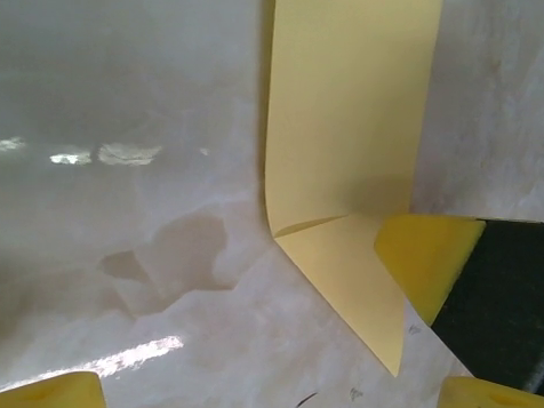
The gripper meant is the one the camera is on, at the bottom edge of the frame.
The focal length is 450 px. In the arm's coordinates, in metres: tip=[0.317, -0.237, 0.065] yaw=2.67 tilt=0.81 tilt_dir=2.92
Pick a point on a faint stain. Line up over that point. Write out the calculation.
Faint stain: at (178, 246)
Where the gripper would land: (145, 319)
Offset right in the picture ~ 0.011 m
Offset up in the picture ~ 0.019 m
Picture right, in the arm's axes = (cos(yaw), sin(yaw)) = (cos(2.67), sin(2.67)) = (-0.891, 0.454)
Picture up, in the arm's axes = (-sin(yaw), cos(yaw)) = (-0.454, -0.891)
Move = offset right * picture right + offset up * picture up = 0.011 * (-0.891, 0.454) + 0.019 * (-0.454, -0.891) = (-0.018, -0.012) m
New position = tip + move = (0.317, -0.237) + (-0.018, -0.012) = (0.299, -0.249) m
Length of the move = sqrt((-0.018)**2 + (-0.012)**2) = 0.022 m
Lined up before the move (within 0.02 m)? 0.022 >= 0.02, so no
